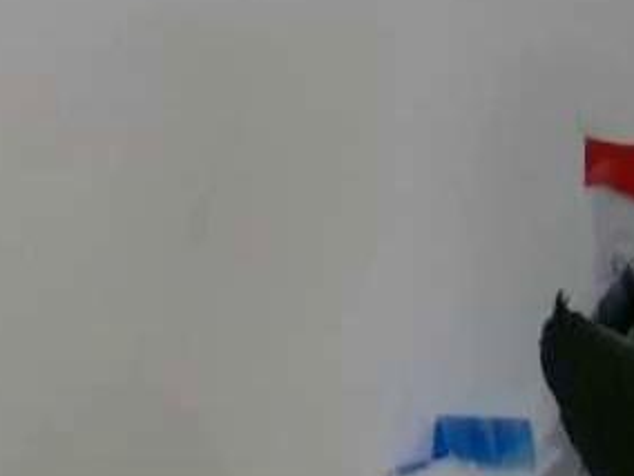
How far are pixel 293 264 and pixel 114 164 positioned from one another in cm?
12.6

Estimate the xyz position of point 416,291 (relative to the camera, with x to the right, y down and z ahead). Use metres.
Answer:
(0.064, 0.027, 0.492)

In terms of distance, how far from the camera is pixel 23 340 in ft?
1.449

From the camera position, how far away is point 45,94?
1.508 feet

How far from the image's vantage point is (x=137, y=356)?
0.454 meters

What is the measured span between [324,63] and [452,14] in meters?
0.089

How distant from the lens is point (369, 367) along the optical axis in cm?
48.1

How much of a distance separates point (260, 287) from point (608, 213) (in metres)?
0.234

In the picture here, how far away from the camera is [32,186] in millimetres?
452

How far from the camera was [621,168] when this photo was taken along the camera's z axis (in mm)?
525

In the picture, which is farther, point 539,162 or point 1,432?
point 539,162

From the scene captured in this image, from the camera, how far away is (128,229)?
0.461 meters

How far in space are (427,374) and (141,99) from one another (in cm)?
23.0

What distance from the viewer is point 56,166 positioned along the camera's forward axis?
45.7cm

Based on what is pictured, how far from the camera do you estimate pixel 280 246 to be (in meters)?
0.478

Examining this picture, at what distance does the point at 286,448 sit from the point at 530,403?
0.161 meters

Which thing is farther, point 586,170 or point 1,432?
point 586,170

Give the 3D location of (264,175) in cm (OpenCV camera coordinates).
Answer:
(-3.5, -3.0, 48.1)

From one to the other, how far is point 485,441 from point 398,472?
0.056 metres

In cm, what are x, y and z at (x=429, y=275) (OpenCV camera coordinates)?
(7.2, 2.0, 49.5)
